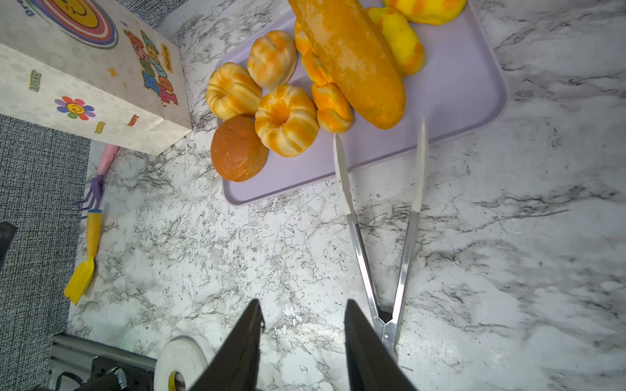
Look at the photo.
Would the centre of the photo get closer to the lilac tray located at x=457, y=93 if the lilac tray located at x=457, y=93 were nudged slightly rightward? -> No
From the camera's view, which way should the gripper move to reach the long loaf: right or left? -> Right
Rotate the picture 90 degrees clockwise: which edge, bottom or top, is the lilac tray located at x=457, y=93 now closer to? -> Bottom
